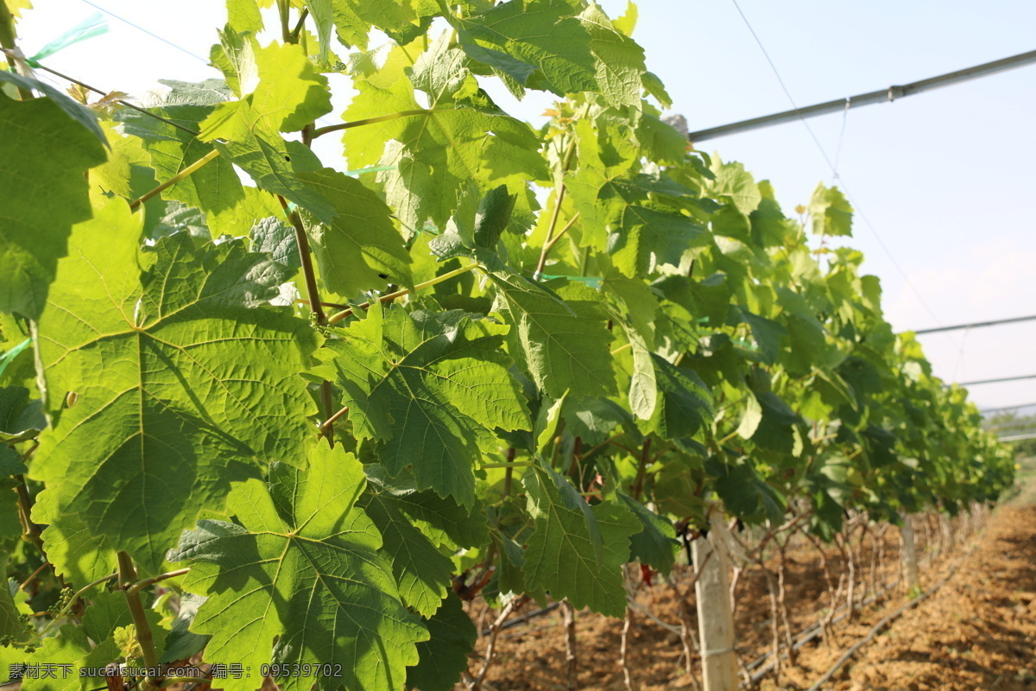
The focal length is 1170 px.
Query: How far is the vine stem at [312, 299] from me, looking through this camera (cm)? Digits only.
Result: 61.0
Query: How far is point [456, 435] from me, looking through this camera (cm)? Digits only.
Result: 58.7
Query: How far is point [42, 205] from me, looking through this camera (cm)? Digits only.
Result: 43.2
